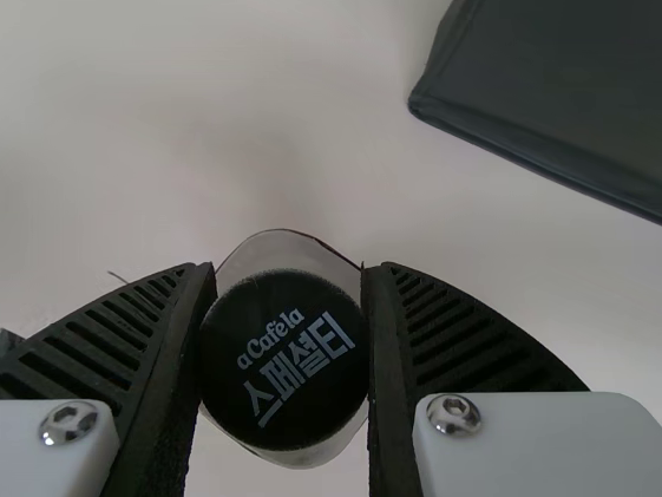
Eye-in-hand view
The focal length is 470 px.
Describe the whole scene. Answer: Two black ribbed fingers with pale mounts and metal screws reach in from the bottom of the picture and close around a clear-sided bottle with a round black cap. The cap has white Korean lettering and the words "aCafela" on it. A dark, flat object with a raised edge lies on the plain pale surface at the upper right.
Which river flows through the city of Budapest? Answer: The Danube
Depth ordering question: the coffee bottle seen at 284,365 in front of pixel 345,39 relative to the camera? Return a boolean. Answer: true
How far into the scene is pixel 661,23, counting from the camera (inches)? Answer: The depth of pixel 661,23 is 7.2 inches.
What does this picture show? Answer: It shows a view from above of two ribbed black gripper fingers on either side of a bottle with a black cap printed with white lettering.
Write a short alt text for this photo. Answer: A black gripper holds a bottle with a black cap over a pale surface.
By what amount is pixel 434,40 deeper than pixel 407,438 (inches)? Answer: Relative to pixel 407,438, pixel 434,40 is further back by 9.9 inches.
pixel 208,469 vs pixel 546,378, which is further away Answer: Depth comparison of pixel 208,469 and pixel 546,378: the farther is pixel 208,469.
